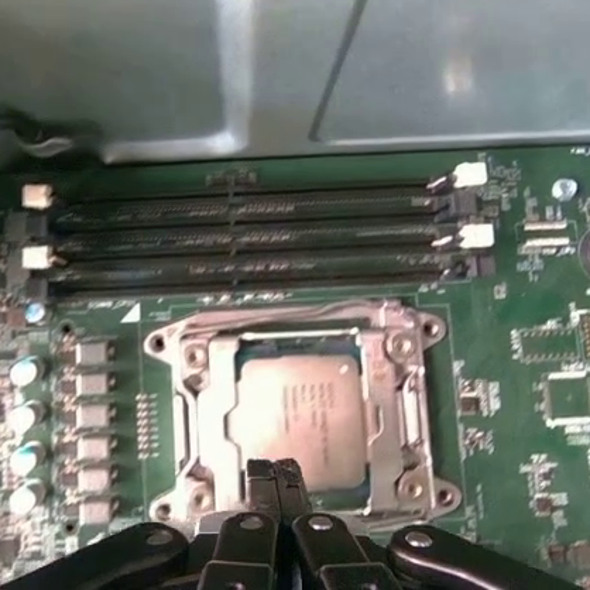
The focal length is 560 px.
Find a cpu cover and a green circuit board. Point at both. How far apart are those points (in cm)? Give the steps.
Cpu cover: at (411, 400), depth ≈ 18.4 cm
Green circuit board: at (573, 400), depth ≈ 18.9 cm
Offset in the image plane ≈ 5.8 cm
Depth offset = 18.9 − 18.4 = 0.5 cm
Total distance = √(offset in the image plane² + depth offset²) = √(5.8² + 0.5²) = 5.8 cm
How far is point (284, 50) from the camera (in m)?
0.13
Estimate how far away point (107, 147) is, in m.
0.19
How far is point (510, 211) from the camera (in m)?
0.20
